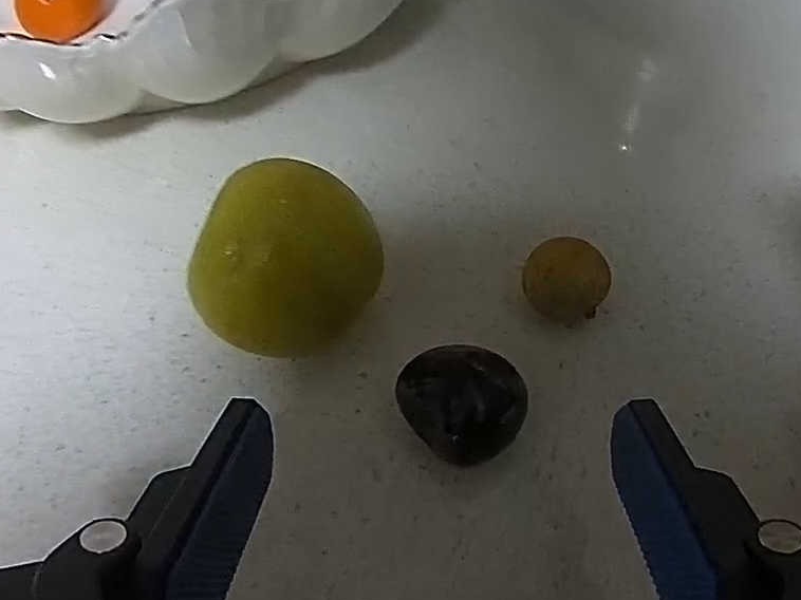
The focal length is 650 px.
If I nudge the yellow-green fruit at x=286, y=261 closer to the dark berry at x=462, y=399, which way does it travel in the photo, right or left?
Right
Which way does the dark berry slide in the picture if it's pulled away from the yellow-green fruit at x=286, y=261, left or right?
Right
